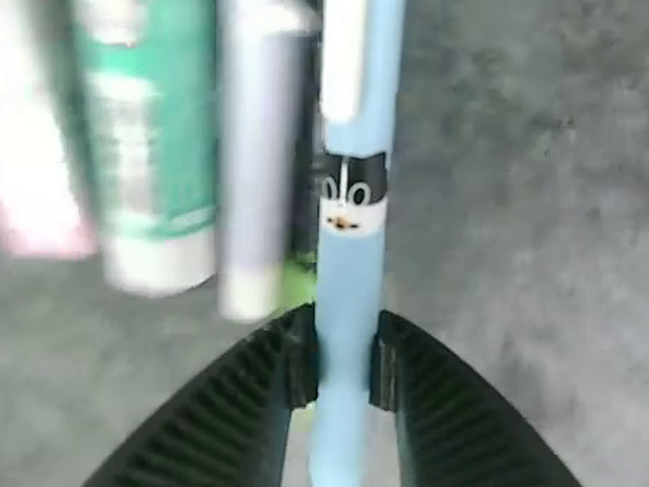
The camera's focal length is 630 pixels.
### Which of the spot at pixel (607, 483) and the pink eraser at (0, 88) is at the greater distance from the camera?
That's the spot at pixel (607, 483).

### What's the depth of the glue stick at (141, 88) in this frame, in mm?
The depth is 115 mm.

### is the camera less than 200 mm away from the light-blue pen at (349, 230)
yep

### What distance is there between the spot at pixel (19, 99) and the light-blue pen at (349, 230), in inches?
2.5 in or so.

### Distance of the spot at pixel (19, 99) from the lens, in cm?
About 12.1 cm from the camera.

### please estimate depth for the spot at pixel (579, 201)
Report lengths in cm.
12.8 cm, roughly.

